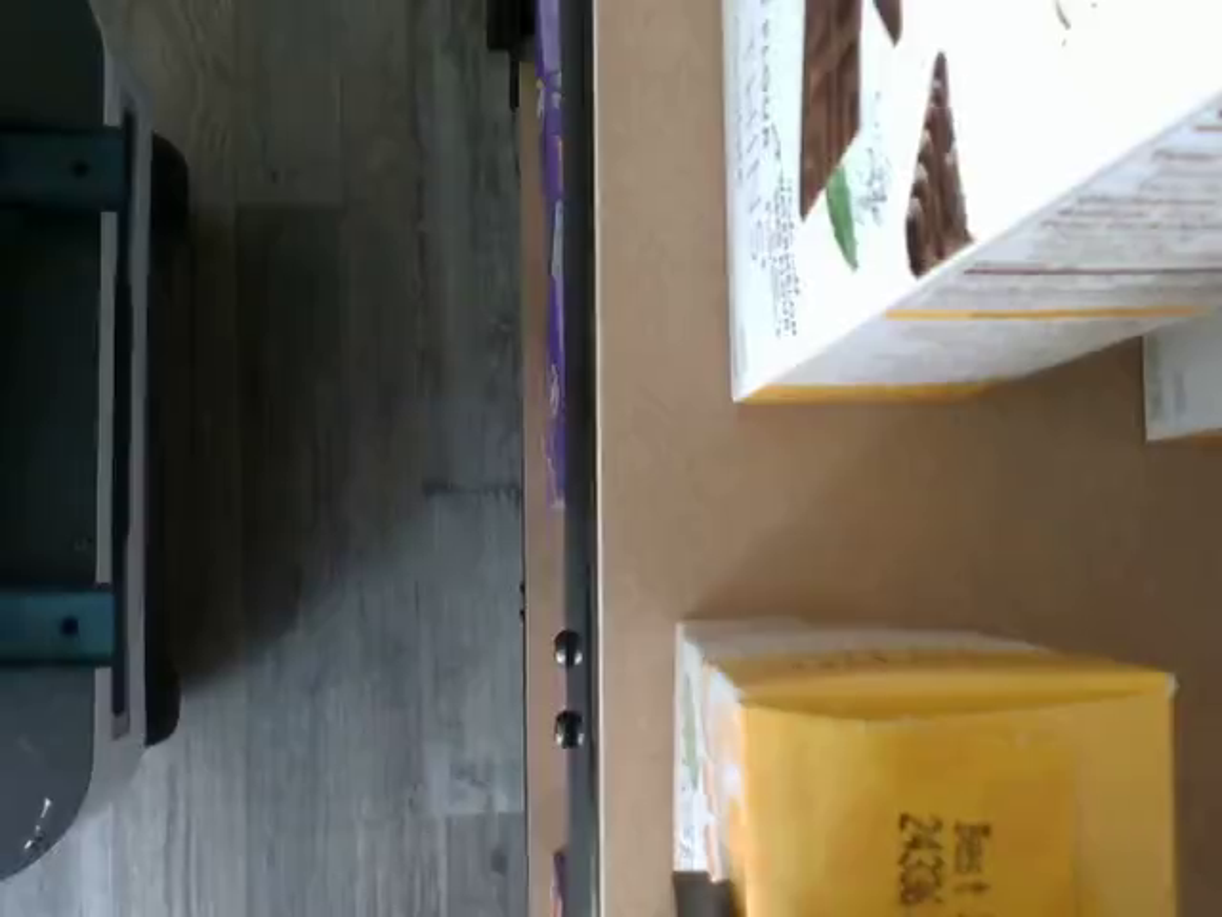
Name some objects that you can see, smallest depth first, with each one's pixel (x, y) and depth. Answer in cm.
- white cardboard box: [928, 197]; 13.2 cm
- purple package: [548, 33]; 71.7 cm

